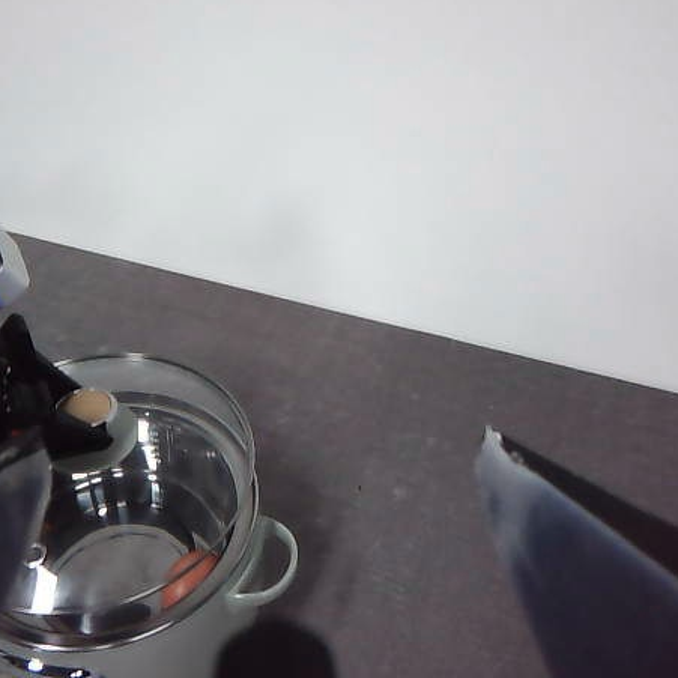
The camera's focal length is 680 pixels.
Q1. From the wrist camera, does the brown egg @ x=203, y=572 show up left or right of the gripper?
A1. For the brown egg @ x=203, y=572, it's left.

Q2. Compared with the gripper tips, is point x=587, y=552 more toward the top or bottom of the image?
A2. Point x=587, y=552 is nearer the bottom of the image than the gripper tips.

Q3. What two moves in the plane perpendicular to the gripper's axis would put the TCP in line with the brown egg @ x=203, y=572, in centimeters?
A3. Move the gripper 4.5 cm to the left and 29.6 cm down.

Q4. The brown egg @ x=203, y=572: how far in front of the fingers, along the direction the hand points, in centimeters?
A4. About 29.5 cm, forward only.

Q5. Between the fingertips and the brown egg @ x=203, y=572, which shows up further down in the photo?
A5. In the photo, the brown egg @ x=203, y=572 appears further down.

